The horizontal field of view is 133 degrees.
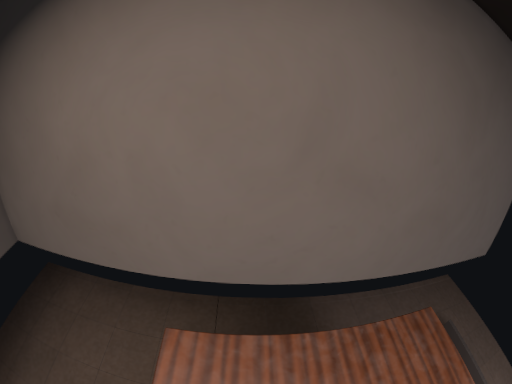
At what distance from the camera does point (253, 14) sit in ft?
1.48

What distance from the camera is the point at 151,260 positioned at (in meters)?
0.79

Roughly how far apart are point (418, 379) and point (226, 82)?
1.11 meters

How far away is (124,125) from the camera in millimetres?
563

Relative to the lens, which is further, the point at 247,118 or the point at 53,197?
the point at 53,197

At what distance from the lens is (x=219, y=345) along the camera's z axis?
56.6 centimetres

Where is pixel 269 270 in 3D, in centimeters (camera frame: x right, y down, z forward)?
(5.3, 30.7, 82.3)

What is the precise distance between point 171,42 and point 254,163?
0.43 meters

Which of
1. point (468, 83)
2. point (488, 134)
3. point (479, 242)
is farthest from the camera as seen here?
point (479, 242)

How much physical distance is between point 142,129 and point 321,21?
1.972 feet

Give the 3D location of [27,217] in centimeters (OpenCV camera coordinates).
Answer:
(-117.6, 13.1, 68.7)

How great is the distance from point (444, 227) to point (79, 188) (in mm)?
1616

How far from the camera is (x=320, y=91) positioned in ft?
1.81

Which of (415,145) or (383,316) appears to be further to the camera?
(383,316)

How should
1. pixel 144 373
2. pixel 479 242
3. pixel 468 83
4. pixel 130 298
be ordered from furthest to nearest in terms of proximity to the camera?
pixel 130 298 > pixel 144 373 > pixel 479 242 > pixel 468 83

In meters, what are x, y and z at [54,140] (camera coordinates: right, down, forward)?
(-0.743, -0.190, 0.554)

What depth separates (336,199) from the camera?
27.52 inches

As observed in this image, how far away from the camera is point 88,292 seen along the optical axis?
181.2cm

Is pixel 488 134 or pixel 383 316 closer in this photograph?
pixel 488 134

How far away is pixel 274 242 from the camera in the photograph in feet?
2.50

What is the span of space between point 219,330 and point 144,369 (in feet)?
2.66

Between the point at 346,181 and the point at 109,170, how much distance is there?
785 millimetres

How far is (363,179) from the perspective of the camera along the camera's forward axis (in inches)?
26.44
